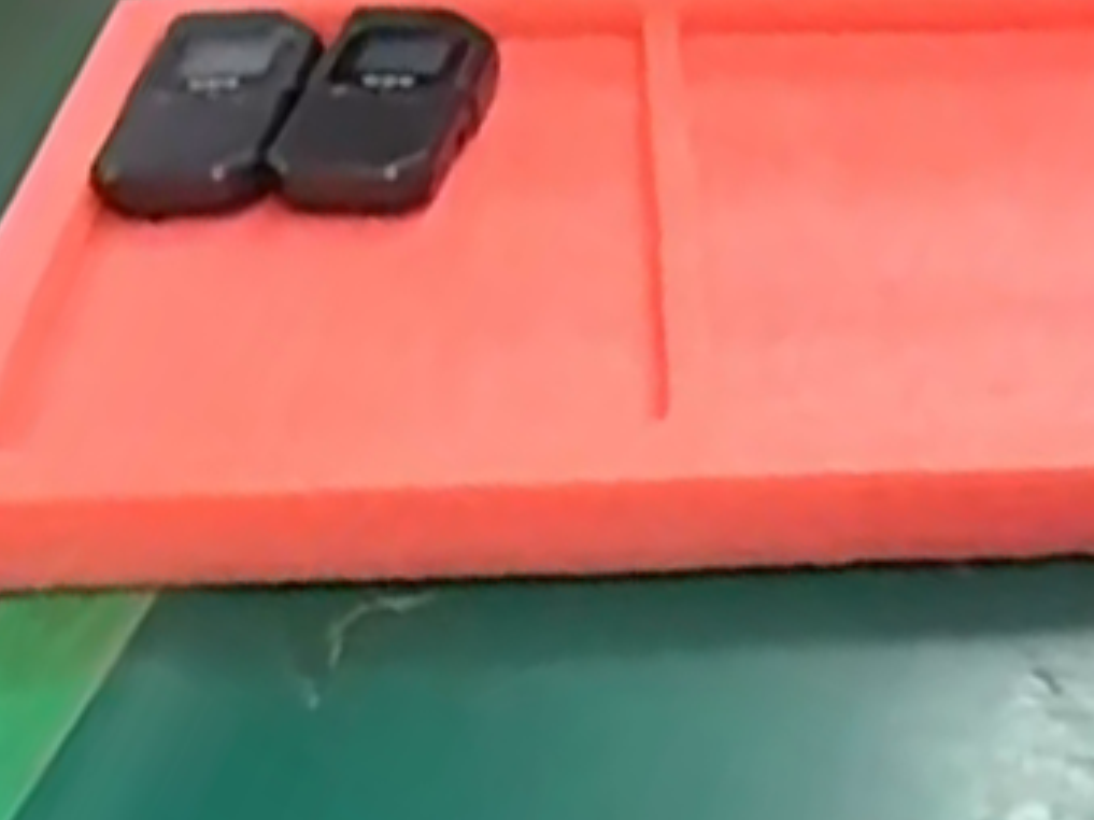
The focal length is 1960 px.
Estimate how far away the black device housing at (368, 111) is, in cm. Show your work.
Edges: (447, 10), (328, 213)
Real span ≈ 7.9 cm
Apparent span = sqrt((447 - 328)^2 + (213 - 10)^2) = 235 px
Depth = focal length * real span / apparent span = 1960 * 7.9 / 235 = 65.9 cm
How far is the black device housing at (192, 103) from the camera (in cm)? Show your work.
Edges: (241, 11), (163, 219)
Real span ≈ 7.4 cm
Apparent span = sqrt((241 - 163)^2 + (219 - 11)^2) = 222 px
Depth = focal length * real span / apparent span = 1960 * 7.4 / 222 = 65.3 cm
